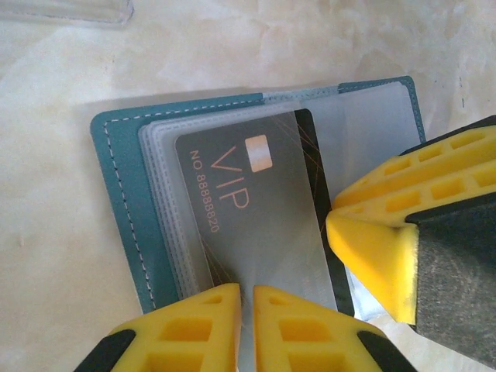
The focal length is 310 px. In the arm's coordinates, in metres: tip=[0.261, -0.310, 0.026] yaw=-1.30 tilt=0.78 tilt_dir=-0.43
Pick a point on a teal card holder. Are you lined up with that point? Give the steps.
Teal card holder: pixel (120, 209)
Going straight down, the gripper lands at: (225, 292)
Error right in the image ≈ -0.037 m
Error up in the image ≈ 0.028 m
Image right, in the arm's axes = (cos(yaw), sin(yaw)) = (cos(-1.30), sin(-1.30)) = (0.267, -0.964)
Image up, in the arm's axes = (-sin(yaw), cos(yaw)) = (0.964, 0.267)
Move = error right × image right + error up × image up = -0.037 × (0.267, -0.964) + 0.028 × (0.964, 0.267) = (0.017, 0.043) m
New position = tip + move = (0.261, -0.310) + (0.017, 0.043) = (0.278, -0.267) m
Distance to move = √(0.017² + 0.043²) = 0.046 m
Lined up (within 0.02 m)? 0.046 ≥ 0.02, so no
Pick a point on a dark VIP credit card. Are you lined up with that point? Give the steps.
Dark VIP credit card: pixel (248, 209)
Going straight down, the gripper lands at: (225, 292)
Error right in the image ≈ 0.000 m
Error up in the image ≈ 0.028 m
Image right, in the arm's axes = (cos(yaw), sin(yaw)) = (cos(-1.30), sin(-1.30)) = (0.267, -0.964)
Image up, in the arm's axes = (-sin(yaw), cos(yaw)) = (0.964, 0.267)
Move = error right × image right + error up × image up = 0.000 × (0.267, -0.964) + 0.028 × (0.964, 0.267) = (0.027, 0.007) m
New position = tip + move = (0.261, -0.310) + (0.027, 0.007) = (0.288, -0.303) m
Distance to move = √(0.027² + 0.007²) = 0.028 m
Lined up (within 0.02 m)? 0.028 ≥ 0.02, so no
